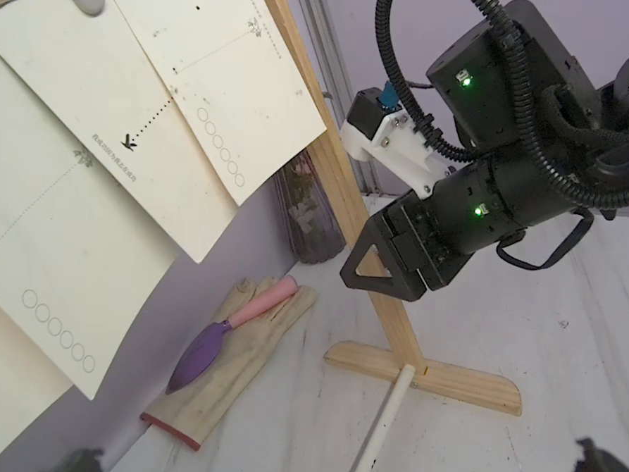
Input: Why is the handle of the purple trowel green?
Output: It's pink, not green.
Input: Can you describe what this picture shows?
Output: A black robot arm reaches over a pale table beside a wooden stand, with a small garden trowel lying on work gloves and several sheets of cream paper hanging at the left.
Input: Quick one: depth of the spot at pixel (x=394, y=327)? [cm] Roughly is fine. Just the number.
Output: 48
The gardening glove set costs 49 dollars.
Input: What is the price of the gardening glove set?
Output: The gardening glove set costs 49 dollars.
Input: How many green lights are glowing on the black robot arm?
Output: Two.
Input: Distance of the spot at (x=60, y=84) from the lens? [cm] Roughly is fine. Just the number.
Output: 22
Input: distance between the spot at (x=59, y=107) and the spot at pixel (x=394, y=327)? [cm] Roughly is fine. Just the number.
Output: 35
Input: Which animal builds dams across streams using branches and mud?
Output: Beavers build dams across streams using branches and mud.
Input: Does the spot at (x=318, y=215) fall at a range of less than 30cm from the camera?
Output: No.
